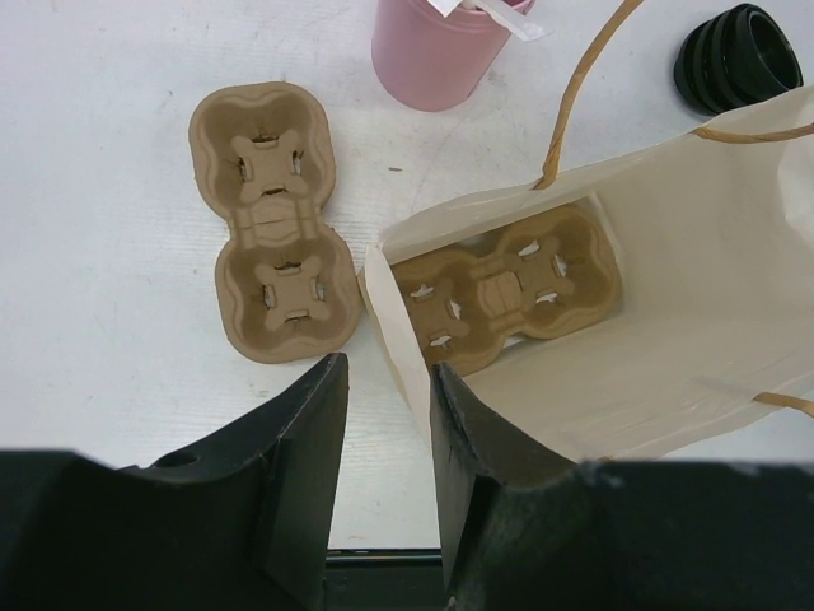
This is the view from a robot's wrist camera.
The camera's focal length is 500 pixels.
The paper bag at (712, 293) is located 26.7 cm from the end effector's fingertips.
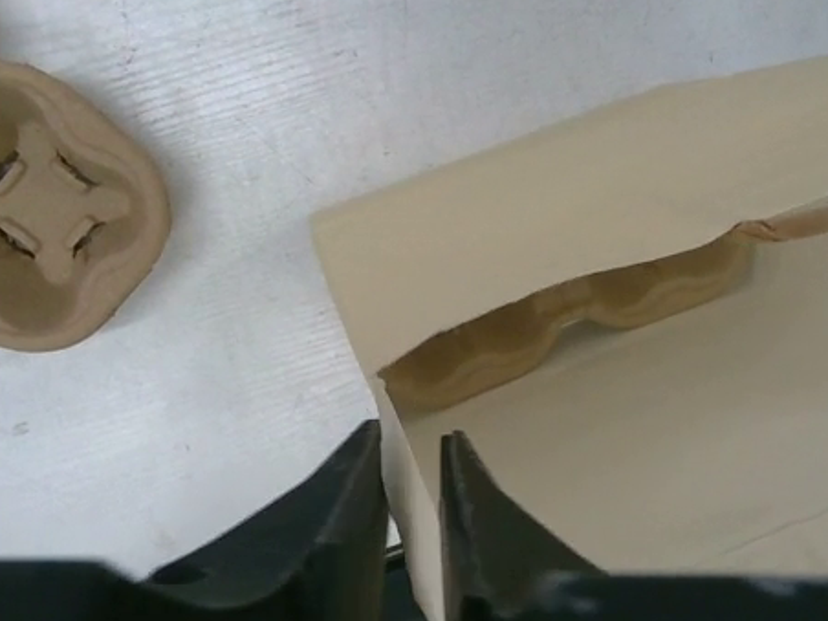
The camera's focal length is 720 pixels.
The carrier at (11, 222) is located 27.2 cm from the end effector's fingertips.
